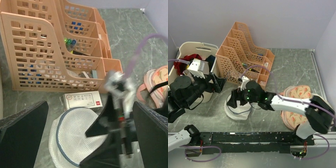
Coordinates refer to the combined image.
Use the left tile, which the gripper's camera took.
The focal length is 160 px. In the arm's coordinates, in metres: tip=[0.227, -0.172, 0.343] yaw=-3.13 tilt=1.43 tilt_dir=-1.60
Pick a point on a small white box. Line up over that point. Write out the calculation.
Small white box: at (82, 100)
Spot straight below the gripper: (55, 152)
Error right in the picture: about 0.062 m
Error up in the picture: about 0.149 m
Picture right, in the arm's axes = (cos(yaw), sin(yaw)) = (cos(-3.13), sin(-3.13)) = (-1.000, -0.012)
Picture up, in the arm's axes = (-sin(yaw), cos(yaw)) = (0.012, -1.000)
Move = error right * picture right + error up * picture up = 0.062 * (-1.000, -0.012) + 0.149 * (0.012, -1.000) = (-0.060, -0.150) m
New position = tip + move = (0.227, -0.172) + (-0.060, -0.150) = (0.167, -0.322) m
Length of the move = sqrt((-0.060)^2 + (-0.150)^2) = 0.162 m
Lined up to begin with (within 0.02 m)? 0.162 >= 0.02, so no
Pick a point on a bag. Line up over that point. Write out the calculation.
Bag: at (88, 142)
Spot straight below the gripper: (55, 152)
Error right in the picture: about 0.080 m
Error up in the picture: about 0.027 m
Picture right, in the arm's axes = (cos(yaw), sin(yaw)) = (cos(-3.13), sin(-3.13)) = (-1.000, -0.012)
Picture up, in the arm's axes = (-sin(yaw), cos(yaw)) = (0.012, -1.000)
Move = error right * picture right + error up * picture up = 0.080 * (-1.000, -0.012) + 0.027 * (0.012, -1.000) = (-0.080, -0.028) m
New position = tip + move = (0.227, -0.172) + (-0.080, -0.028) = (0.147, -0.200) m
Length of the move = sqrt((-0.080)^2 + (-0.028)^2) = 0.085 m
Lined up to begin with (within 0.02 m)? 0.085 >= 0.02, so no
